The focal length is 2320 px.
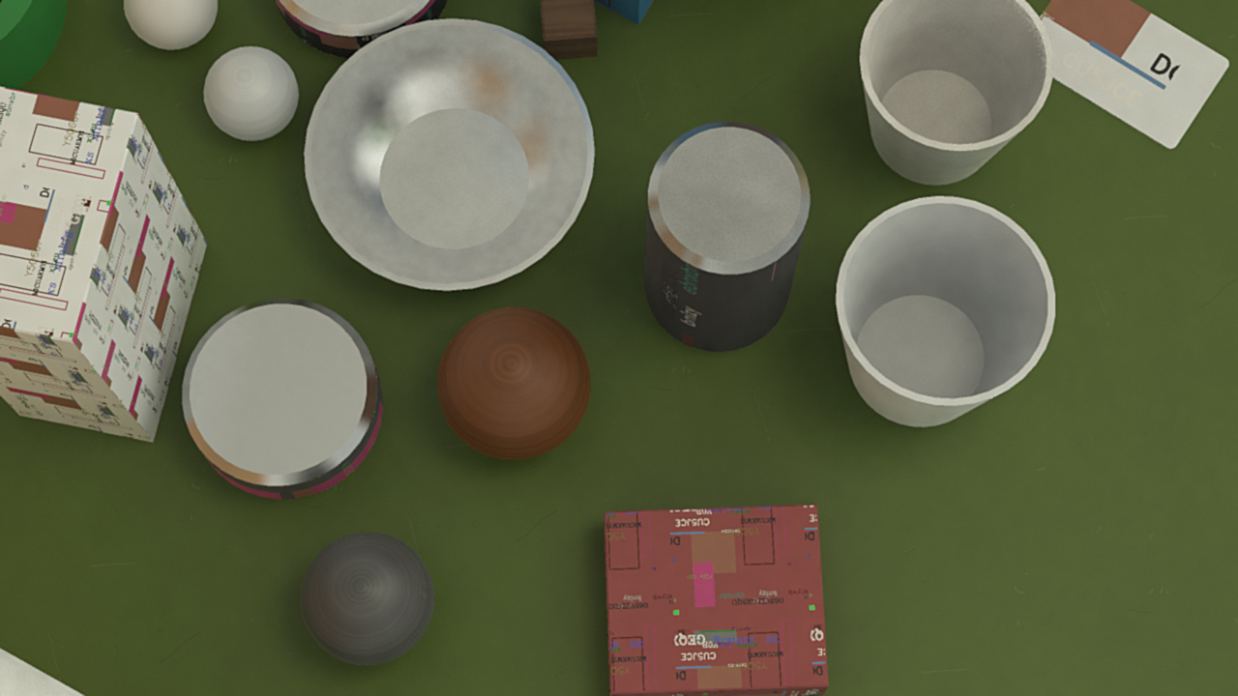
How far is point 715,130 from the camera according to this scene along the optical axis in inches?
37.35

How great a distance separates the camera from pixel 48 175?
90.2cm

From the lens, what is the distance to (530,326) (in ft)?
3.248

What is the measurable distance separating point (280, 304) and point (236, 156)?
0.309ft

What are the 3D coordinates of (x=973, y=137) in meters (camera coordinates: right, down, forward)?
(0.164, -0.097, 1.074)

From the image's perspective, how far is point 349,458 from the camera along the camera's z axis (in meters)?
1.009

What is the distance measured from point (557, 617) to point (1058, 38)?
14.16 inches

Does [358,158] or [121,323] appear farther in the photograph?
[358,158]

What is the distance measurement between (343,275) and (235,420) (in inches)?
3.70

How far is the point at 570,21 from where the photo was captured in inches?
42.02

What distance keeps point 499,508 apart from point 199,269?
17.7 cm

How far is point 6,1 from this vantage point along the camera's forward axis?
1.045 meters

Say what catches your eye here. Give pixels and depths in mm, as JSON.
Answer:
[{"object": "cup", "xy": [952, 82], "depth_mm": 1082}, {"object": "ball", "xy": [514, 383], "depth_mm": 977}]

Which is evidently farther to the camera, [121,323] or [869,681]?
[869,681]

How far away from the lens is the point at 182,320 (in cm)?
104.5

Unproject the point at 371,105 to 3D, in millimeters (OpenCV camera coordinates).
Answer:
(-113, -111, 1065)

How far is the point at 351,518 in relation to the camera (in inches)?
40.47

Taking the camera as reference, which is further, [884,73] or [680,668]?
[884,73]
